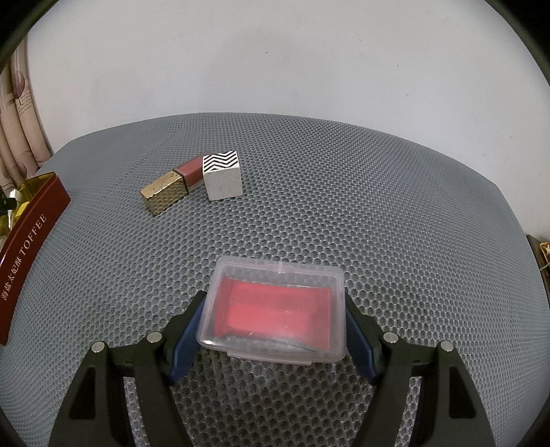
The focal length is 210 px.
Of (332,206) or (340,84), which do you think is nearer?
(332,206)

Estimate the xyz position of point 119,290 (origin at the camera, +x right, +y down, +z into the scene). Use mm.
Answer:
(-142, 51, 152)

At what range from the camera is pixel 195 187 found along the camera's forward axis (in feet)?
0.766

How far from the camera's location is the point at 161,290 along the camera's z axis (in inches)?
6.03

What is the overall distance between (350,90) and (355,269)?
363mm

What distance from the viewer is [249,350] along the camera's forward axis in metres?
0.088

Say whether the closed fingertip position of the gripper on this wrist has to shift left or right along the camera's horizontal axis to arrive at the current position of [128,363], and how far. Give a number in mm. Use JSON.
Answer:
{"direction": "left", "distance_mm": 59}

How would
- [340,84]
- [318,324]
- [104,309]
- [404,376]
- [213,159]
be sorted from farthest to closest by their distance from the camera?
[340,84], [213,159], [104,309], [318,324], [404,376]

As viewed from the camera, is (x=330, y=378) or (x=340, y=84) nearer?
(x=330, y=378)

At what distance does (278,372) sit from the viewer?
0.383ft

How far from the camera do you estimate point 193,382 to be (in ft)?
0.359

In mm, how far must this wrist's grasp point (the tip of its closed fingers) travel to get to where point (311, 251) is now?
63

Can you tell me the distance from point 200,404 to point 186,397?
0.011m

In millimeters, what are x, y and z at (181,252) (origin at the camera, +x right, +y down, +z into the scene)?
(-82, 16, 178)

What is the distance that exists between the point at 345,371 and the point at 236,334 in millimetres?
83

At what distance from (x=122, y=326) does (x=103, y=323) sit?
2.4cm

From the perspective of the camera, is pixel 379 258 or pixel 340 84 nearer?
pixel 379 258

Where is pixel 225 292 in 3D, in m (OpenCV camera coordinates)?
(-0.025, 0.030, 0.107)

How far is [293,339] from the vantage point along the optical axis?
92 millimetres

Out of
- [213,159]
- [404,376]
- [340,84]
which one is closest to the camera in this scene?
[404,376]

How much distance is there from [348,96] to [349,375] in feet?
1.466

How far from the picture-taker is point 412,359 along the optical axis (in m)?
0.061

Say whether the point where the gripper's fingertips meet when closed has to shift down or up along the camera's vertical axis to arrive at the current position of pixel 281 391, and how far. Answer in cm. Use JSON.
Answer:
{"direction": "down", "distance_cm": 6.4}

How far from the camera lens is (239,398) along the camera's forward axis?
10.5cm

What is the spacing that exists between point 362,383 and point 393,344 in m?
0.070

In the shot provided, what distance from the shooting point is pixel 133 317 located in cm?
13.8

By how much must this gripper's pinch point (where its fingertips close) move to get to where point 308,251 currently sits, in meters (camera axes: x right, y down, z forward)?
(0.029, -0.023, 0.050)
